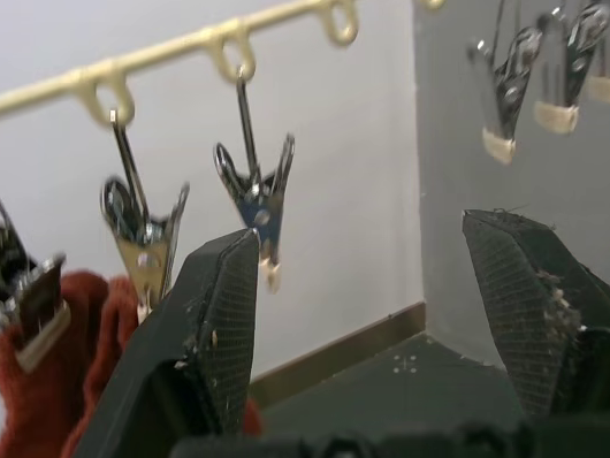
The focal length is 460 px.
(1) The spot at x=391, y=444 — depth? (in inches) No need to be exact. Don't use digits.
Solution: two inches
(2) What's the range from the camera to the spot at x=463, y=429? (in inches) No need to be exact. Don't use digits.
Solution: two inches
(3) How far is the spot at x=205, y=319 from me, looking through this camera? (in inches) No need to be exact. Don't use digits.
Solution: three inches
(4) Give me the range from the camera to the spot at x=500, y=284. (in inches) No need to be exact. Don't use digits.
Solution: three inches
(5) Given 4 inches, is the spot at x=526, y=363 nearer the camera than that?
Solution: yes
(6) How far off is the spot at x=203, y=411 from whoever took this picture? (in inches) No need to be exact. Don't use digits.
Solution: three inches
